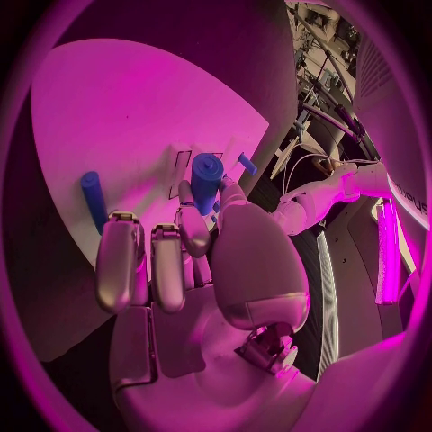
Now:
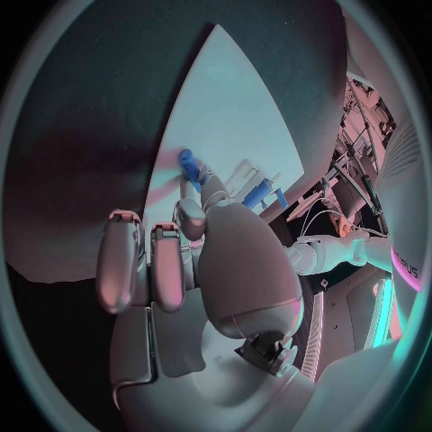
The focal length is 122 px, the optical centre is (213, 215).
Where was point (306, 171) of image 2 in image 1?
[271, 123]
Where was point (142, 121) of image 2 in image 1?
[31, 197]
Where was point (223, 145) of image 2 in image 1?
[120, 152]
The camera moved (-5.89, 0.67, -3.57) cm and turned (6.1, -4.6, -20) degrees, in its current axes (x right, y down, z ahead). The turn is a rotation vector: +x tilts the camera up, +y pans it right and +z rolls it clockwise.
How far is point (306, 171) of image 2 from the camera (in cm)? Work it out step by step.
In image 1: (271, 123)
Lens distortion: too large to triangulate
Depth ~ 31.0 cm
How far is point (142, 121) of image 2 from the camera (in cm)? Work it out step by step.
In image 1: (31, 197)
Lens distortion: too large to triangulate
Depth ~ 7.0 cm
